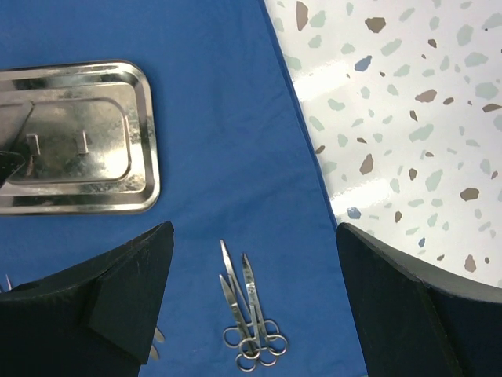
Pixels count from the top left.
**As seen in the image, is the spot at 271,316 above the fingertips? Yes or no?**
No.

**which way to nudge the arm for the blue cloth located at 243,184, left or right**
That's left.

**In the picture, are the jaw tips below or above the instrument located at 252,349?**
The jaw tips appear above the instrument located at 252,349 in the picture.

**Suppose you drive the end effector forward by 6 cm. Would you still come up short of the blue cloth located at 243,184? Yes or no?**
Yes

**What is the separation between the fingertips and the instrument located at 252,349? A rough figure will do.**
About 29 cm.

